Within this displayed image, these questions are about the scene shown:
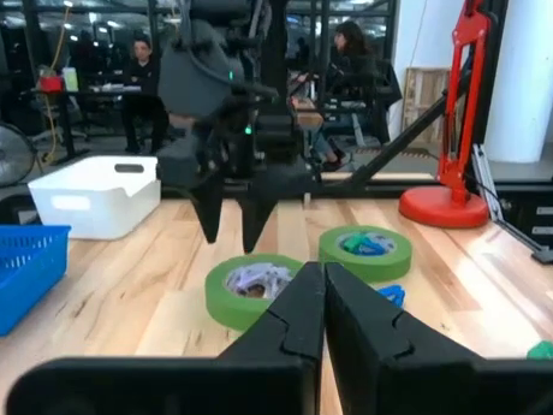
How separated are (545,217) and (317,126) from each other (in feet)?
4.216

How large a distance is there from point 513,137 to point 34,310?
4.820 meters

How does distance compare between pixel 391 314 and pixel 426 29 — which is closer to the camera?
pixel 391 314

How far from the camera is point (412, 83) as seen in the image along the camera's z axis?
5.050 metres

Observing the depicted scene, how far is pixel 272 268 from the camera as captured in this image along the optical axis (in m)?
0.455

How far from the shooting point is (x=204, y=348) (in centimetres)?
35.9

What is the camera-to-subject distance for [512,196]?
2.464ft

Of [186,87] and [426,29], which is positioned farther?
[426,29]

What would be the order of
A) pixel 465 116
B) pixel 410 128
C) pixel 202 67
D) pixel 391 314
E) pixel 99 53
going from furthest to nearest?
pixel 99 53 → pixel 410 128 → pixel 465 116 → pixel 202 67 → pixel 391 314

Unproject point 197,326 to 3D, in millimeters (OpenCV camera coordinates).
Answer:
(-78, 118, 388)

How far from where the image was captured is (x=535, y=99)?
399.6 cm

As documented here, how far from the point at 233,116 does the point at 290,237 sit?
0.832 feet

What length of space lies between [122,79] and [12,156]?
3.982 ft

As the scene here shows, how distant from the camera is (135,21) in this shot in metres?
4.400

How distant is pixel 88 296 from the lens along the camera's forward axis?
441mm

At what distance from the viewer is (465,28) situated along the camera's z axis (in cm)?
57.7

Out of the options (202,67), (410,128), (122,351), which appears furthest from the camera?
(410,128)

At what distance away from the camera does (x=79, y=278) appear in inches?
18.82

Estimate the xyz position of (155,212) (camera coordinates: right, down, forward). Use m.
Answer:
(-0.210, 0.009, 0.685)

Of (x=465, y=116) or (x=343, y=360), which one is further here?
(x=465, y=116)

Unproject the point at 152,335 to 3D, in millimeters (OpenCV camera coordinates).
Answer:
(-120, 123, 377)

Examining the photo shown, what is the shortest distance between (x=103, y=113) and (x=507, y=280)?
4.476m

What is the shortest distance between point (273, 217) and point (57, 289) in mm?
335
